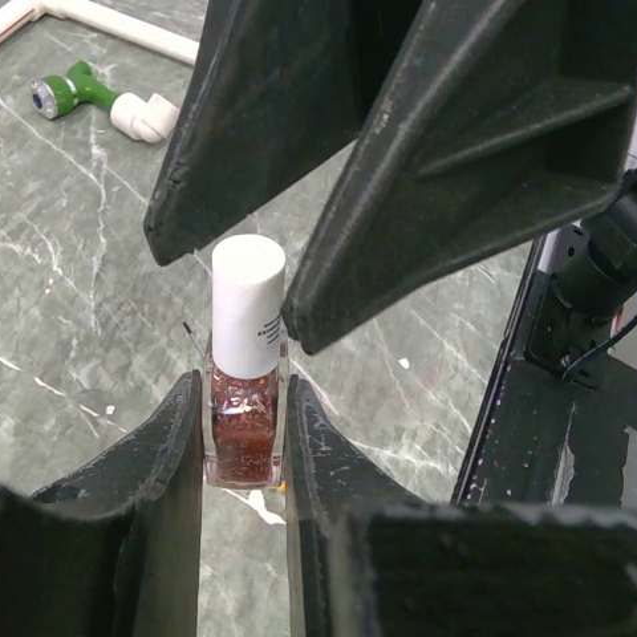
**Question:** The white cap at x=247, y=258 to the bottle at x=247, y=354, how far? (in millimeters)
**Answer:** 22

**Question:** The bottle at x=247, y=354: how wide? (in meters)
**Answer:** 0.019

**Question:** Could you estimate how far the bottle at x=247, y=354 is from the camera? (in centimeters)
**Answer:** 12.6

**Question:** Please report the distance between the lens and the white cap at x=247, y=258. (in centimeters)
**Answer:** 11.7

